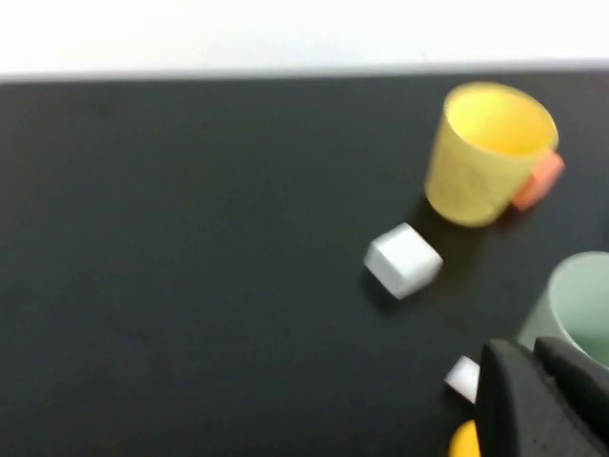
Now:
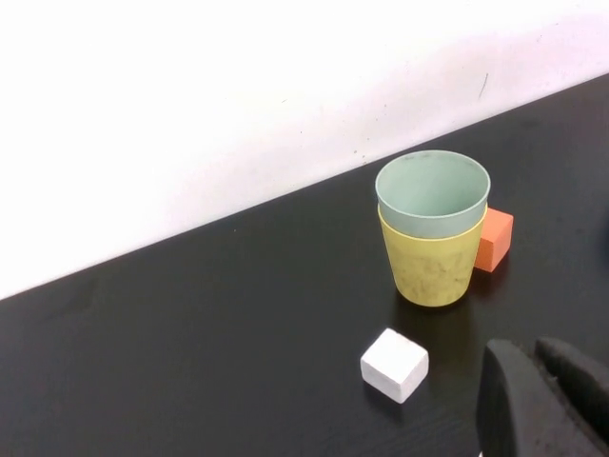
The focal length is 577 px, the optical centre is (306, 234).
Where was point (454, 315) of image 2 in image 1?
[471, 237]
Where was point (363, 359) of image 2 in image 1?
[376, 245]
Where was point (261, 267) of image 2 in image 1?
[295, 126]
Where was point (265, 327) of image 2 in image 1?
[284, 185]
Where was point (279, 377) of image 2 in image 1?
[285, 234]
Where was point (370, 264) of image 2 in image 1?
[405, 161]
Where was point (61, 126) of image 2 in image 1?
out of view
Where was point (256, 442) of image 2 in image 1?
[247, 283]
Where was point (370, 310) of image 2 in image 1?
[391, 205]
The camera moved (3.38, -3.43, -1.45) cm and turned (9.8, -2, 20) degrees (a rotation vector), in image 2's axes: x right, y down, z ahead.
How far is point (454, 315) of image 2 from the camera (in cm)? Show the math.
Same point in image 1: (471, 237)
Lens distortion: small
With the camera's turn undone = (471, 237) rotated by (-9.8, 2, -20) degrees = (502, 274)
Disparity in x = 502 - 454 = 48 px
Pixels from centre = 502 - 306 = 196 px
Depth = (focal length · move right - pixels from centre · move ahead) / disparity = (577 · 3.38 - 196 · (-1.45)) / 48 = (1950.26 - (-284.2)) / 48 = 2234.46 / 48 = 46.6 cm
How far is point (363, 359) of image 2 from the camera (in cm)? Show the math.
Same point in image 1: (376, 245)
Lens distortion: small
With the camera's turn undone = (376, 245) rotated by (-9.8, 2, -20) degrees = (414, 314)
Disparity in x = 414 - 363 = 51 px
Pixels from centre = 414 - 306 = 108 px
Depth = (focal length · move right - pixels from centre · move ahead) / disparity = (577 · 3.38 - 108 · (-1.45)) / 51 = (1950.26 - (-156.6)) / 51 = 2106.86 / 51 = 41.3 cm
